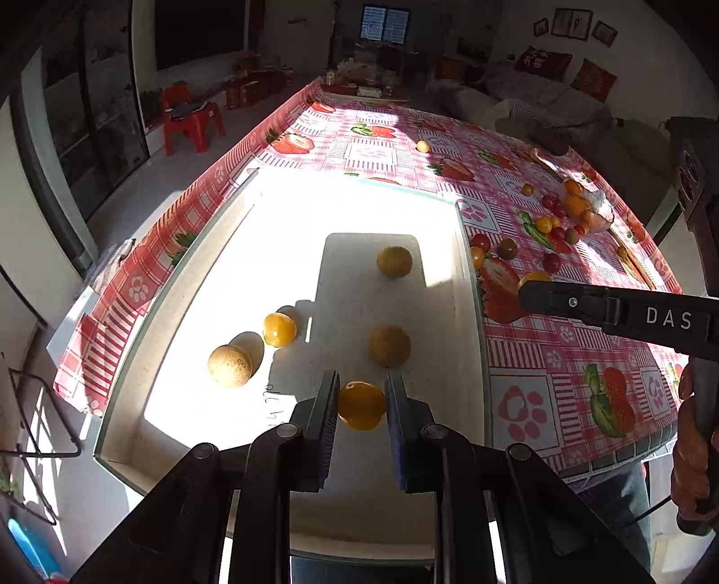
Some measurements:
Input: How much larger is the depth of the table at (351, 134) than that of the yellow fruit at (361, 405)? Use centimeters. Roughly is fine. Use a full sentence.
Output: With the yellow fruit at (361, 405) set to zero depth, the table at (351, 134) sits at 31cm.
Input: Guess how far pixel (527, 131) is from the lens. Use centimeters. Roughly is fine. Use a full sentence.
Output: Seen from the camera, pixel (527, 131) lies at a depth of 107cm.
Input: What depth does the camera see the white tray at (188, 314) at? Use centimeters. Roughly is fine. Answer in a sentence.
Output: The distance from the camera to the white tray at (188, 314) comes out to 18cm.
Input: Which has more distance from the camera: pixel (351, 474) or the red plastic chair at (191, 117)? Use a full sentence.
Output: From the camera's viewpoint, the farther of the red plastic chair at (191, 117) and pixel (351, 474) is the red plastic chair at (191, 117).
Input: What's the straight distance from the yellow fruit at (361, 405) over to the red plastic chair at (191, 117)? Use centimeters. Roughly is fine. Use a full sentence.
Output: The segment joining the yellow fruit at (361, 405) and the red plastic chair at (191, 117) has a length of 213cm.
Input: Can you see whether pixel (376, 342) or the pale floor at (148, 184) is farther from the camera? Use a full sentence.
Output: Of pixel (376, 342) and the pale floor at (148, 184), the camera is farther from the pale floor at (148, 184).
